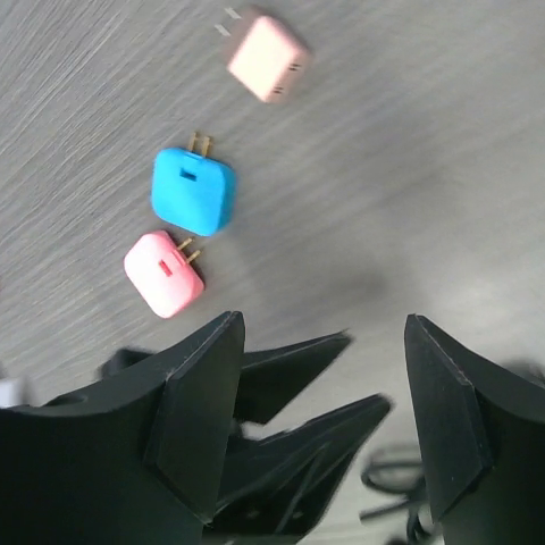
**Along the approach direction, how far must the gripper still advance to reach the pink plug located at (x=267, y=57)?**
about 19.5 cm

**Where is the pink plug located at (x=267, y=57) left-right relative to the gripper fingers, and how far?**
3.7 cm to the left

